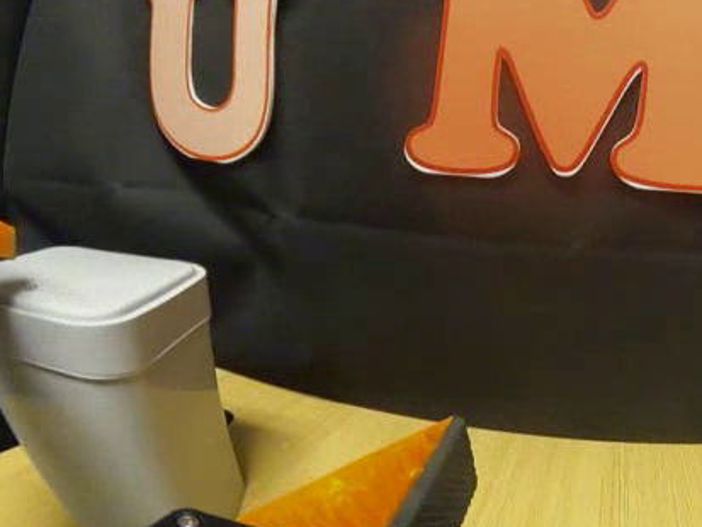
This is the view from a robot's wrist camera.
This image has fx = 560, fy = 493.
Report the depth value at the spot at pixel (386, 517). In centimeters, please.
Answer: 10.4 cm
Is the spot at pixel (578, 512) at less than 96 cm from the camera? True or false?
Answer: true
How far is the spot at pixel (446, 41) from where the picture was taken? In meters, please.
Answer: 0.572 m
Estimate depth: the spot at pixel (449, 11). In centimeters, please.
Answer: 55.8 cm
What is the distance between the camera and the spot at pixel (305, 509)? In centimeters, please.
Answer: 10.8 cm
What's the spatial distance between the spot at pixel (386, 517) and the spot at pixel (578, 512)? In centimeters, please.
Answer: 57.8 cm
